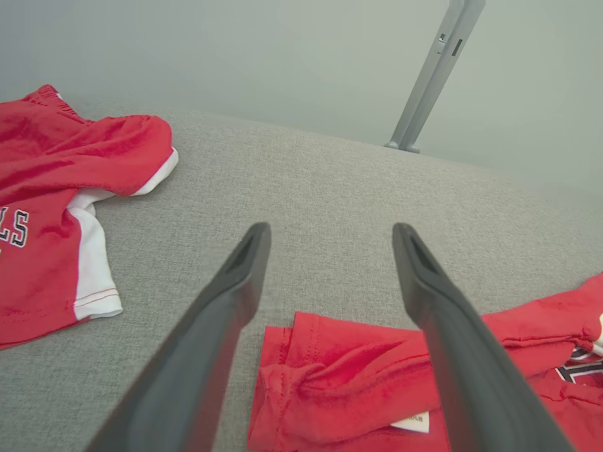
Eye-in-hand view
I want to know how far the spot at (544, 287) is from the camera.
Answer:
About 0.300 m.
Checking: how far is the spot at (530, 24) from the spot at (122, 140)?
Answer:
About 0.803 m.
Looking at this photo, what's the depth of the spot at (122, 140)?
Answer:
About 0.285 m.
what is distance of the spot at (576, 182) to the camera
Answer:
About 0.879 m.
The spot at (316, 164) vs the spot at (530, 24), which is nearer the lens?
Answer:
The spot at (316, 164).
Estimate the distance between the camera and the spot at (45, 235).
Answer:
About 0.225 m.
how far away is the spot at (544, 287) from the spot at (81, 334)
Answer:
About 0.403 m.
